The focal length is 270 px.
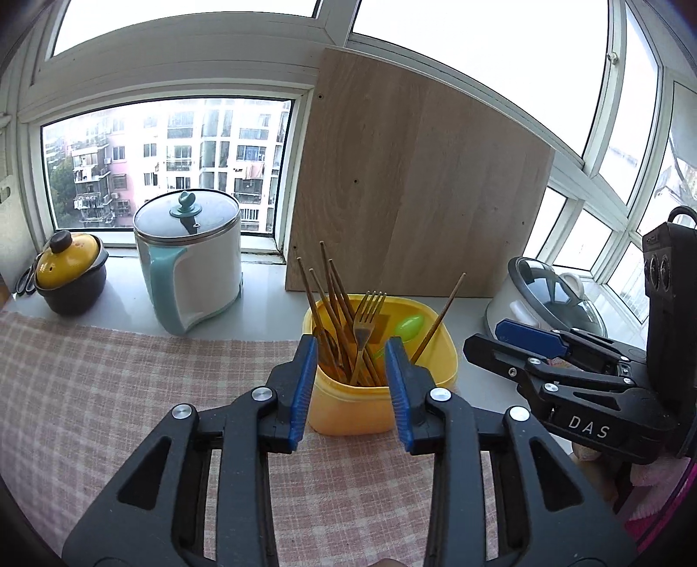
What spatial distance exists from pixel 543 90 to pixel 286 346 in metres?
0.86

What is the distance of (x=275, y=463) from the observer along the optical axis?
234mm

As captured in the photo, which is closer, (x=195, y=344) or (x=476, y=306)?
(x=195, y=344)

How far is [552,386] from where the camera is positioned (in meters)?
0.08

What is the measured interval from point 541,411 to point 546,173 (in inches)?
24.31

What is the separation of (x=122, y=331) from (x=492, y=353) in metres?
0.46

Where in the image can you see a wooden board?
[409,196]

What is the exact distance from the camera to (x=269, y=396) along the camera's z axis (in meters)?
0.08

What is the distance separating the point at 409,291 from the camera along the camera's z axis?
0.54 metres

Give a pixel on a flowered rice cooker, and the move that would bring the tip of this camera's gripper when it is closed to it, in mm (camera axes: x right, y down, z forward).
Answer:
[548, 300], offset (412, 18, 313)

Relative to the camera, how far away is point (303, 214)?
16.16 inches

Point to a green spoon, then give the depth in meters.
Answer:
[407, 324], 0.291 meters

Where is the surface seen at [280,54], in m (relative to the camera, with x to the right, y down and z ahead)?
(-0.104, -0.329, 0.291)

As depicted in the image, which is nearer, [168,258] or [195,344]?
[168,258]

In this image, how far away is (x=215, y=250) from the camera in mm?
315

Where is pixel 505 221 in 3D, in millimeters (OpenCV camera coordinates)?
(340, -118, 509)

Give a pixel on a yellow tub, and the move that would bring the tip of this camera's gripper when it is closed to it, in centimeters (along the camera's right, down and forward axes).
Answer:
(348,409), offset (-0.1, 8.4, 8.6)

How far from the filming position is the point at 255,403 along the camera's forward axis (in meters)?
0.07

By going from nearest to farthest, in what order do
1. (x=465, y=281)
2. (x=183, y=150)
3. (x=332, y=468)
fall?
(x=332, y=468), (x=183, y=150), (x=465, y=281)

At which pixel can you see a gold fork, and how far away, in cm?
(366, 313), 27.1 cm

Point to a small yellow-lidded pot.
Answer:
(70, 279)

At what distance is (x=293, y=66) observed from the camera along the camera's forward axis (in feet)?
1.01

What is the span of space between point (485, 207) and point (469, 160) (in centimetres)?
10.6
